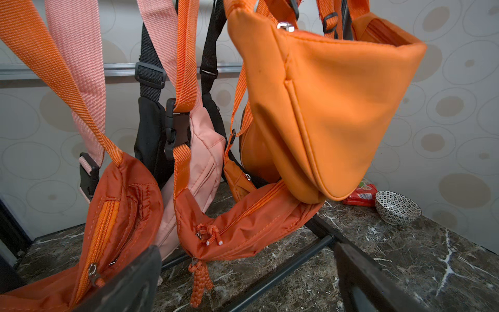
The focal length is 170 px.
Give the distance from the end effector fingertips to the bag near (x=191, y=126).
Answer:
I estimate 171 mm.
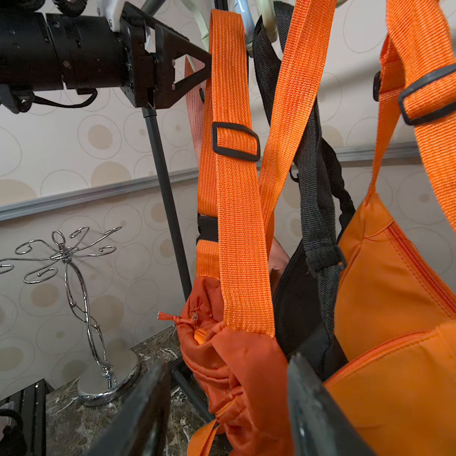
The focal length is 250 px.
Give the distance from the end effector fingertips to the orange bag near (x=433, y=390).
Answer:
I estimate 158 mm.
